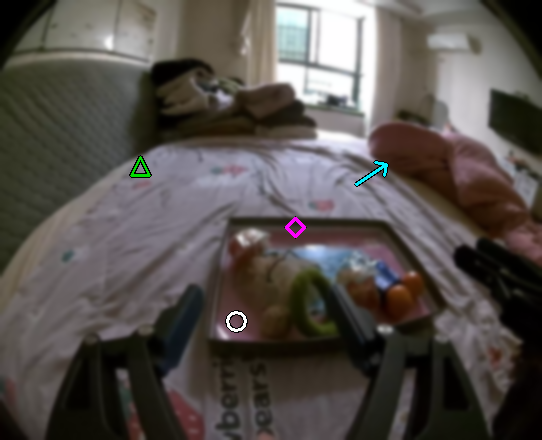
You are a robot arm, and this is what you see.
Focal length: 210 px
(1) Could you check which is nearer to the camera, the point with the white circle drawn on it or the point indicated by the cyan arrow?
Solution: The point with the white circle drawn on it.
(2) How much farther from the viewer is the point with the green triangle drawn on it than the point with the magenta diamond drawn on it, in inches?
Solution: 9.9 inches.
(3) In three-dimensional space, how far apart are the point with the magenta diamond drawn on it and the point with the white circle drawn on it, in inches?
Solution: 8.0 inches.
